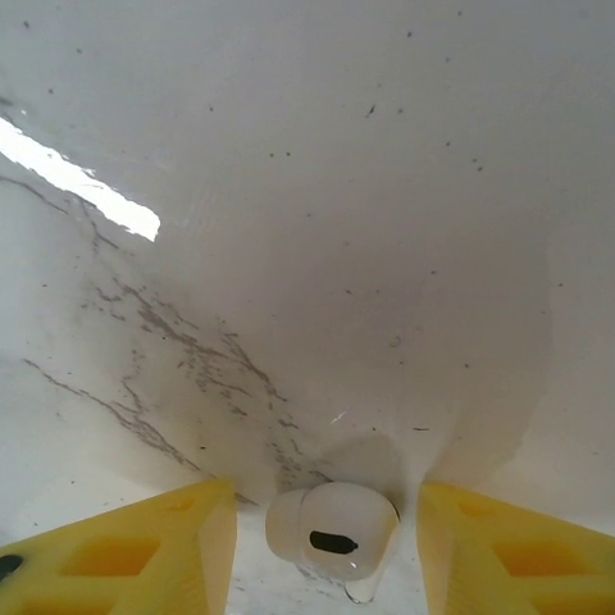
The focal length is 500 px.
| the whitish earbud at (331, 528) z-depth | 8.3 cm. |
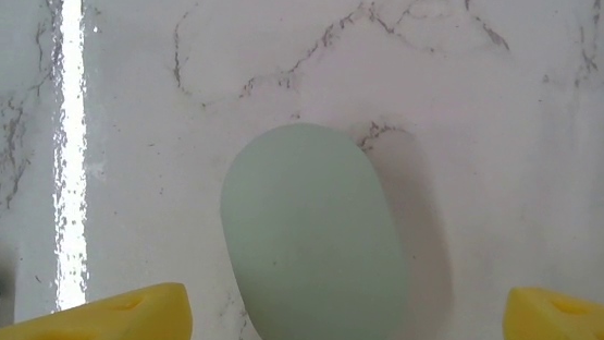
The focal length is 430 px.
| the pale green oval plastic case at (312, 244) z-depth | 9.8 cm. |
